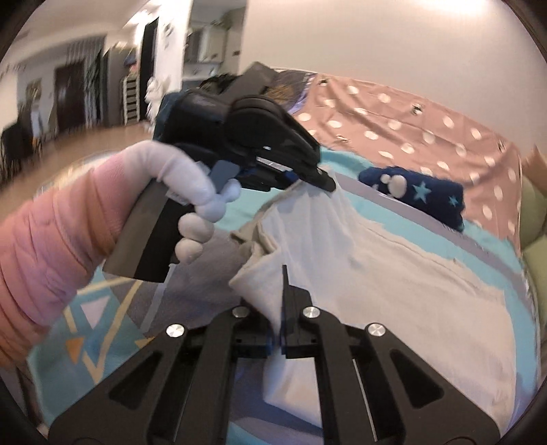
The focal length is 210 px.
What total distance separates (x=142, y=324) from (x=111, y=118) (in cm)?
448.3

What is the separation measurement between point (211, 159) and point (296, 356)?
0.122 metres

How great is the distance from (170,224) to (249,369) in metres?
0.128

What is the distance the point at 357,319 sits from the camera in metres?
0.184

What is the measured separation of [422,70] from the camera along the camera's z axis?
774mm

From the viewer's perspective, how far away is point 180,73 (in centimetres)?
217.7

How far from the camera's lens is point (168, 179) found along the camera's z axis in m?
0.116

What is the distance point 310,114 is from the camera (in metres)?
1.065

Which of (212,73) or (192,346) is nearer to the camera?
(192,346)

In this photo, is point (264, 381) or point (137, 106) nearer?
point (264, 381)

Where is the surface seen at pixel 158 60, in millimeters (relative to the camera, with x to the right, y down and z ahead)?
(-1758, -2399, 2179)

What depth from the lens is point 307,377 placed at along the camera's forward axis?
134 millimetres

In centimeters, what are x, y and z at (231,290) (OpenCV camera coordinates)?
(-4.2, 7.3, 19.8)

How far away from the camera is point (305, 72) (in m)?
1.135

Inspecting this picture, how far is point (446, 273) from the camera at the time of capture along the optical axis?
0.781 ft

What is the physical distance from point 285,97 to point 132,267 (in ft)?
4.371

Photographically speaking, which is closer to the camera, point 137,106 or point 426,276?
point 426,276

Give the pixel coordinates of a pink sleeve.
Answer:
(44,240)
